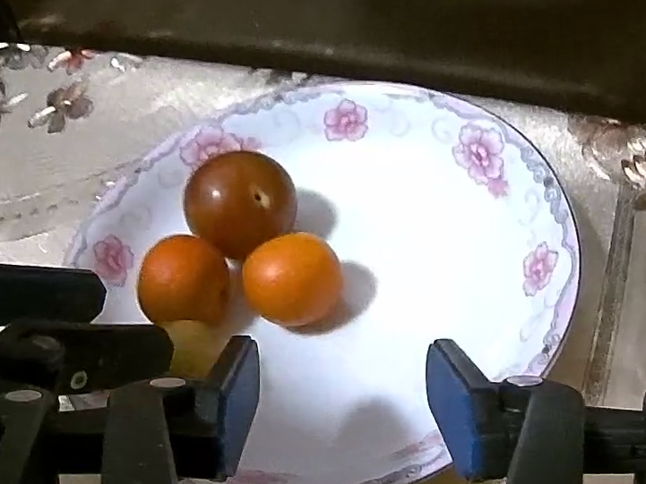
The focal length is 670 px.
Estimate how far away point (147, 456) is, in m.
0.073
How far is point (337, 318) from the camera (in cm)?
22.9
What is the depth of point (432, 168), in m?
0.261
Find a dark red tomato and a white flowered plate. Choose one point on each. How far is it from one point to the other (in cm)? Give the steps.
Dark red tomato: pixel (239, 201), depth ≈ 23.2 cm
White flowered plate: pixel (448, 222), depth ≈ 24.6 cm
Difference in the image plane ≈ 7.6 cm
Depth difference = 24.6 - 23.2 = 1.4 cm
Straight-line distance = √(difference in the image plane² + depth difference²) = √(7.6² + 1.4²) = 7.7 cm
